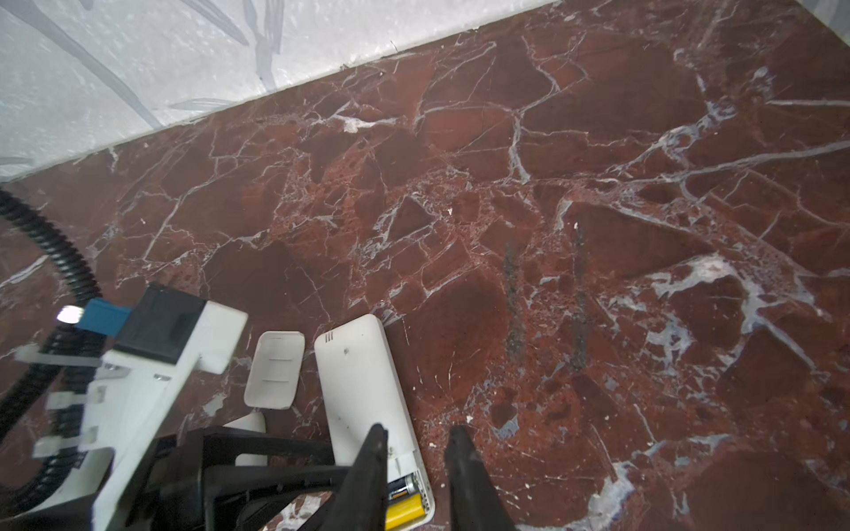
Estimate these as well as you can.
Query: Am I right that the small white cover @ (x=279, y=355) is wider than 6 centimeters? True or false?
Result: False.
